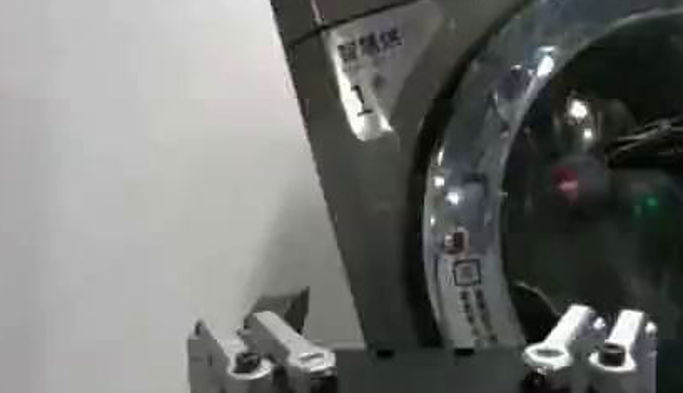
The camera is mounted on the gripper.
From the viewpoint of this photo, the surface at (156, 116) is 1.330m away.
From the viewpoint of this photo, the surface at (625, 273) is 0.573m away.
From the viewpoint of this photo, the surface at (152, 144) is 1.323m away.
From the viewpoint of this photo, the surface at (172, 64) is 1.342m away.
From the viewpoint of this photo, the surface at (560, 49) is 0.530m away.
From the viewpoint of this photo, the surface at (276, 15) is 0.609m away.
